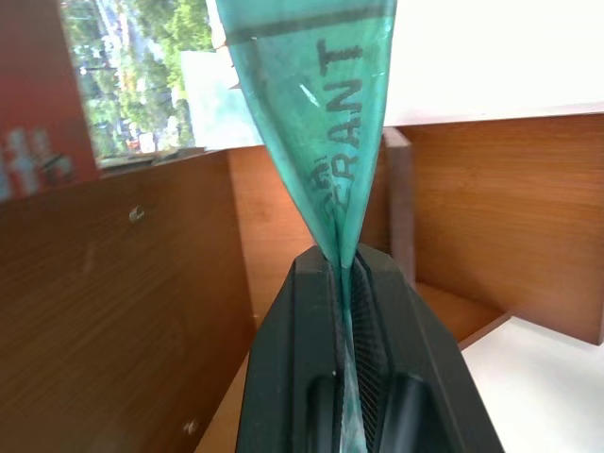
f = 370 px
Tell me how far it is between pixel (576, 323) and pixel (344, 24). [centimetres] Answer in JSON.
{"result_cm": 31.1}

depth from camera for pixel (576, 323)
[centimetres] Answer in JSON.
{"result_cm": 29.0}

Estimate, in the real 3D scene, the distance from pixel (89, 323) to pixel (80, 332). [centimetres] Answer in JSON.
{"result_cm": 0.6}

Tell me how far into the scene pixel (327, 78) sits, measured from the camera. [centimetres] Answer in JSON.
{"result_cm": 9.4}

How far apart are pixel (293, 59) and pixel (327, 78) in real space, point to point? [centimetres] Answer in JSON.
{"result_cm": 1.0}

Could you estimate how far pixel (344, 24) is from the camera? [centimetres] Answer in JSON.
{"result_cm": 9.4}

